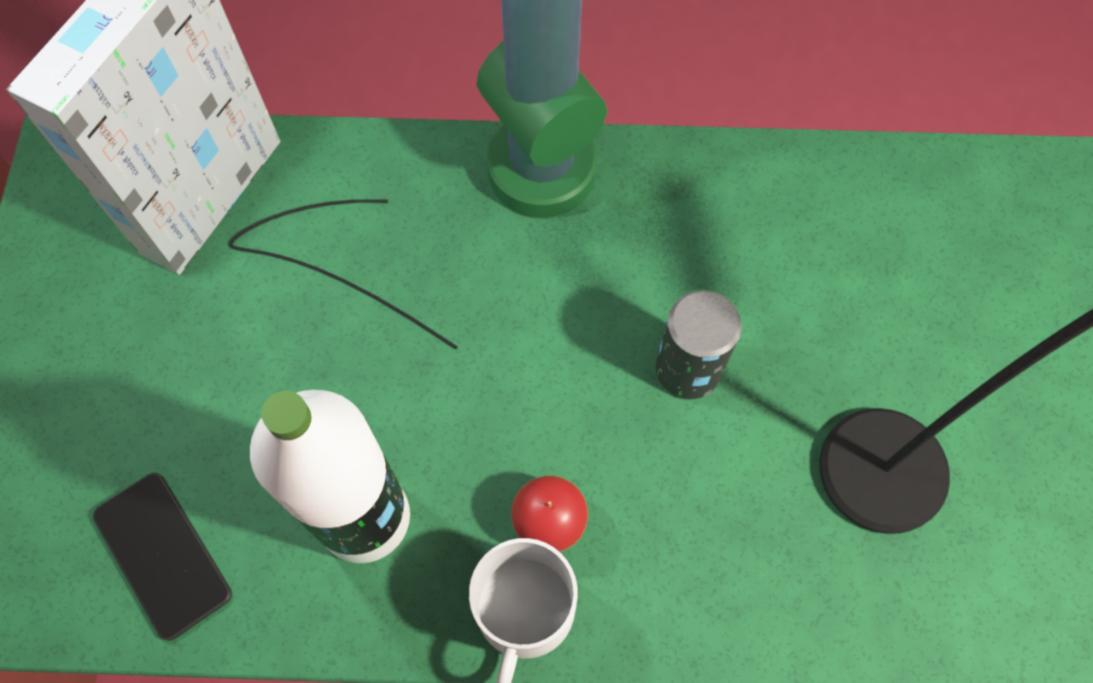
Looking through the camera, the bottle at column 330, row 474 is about 28.0 inches away.
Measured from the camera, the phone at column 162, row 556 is 36.6 inches away.
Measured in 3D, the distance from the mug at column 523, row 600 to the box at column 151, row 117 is 21.6 inches.
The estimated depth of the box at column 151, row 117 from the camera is 35.2 inches.
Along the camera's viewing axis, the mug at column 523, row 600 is 36.2 inches out.
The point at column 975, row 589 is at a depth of 36.5 inches.
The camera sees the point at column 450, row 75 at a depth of 78.4 inches.
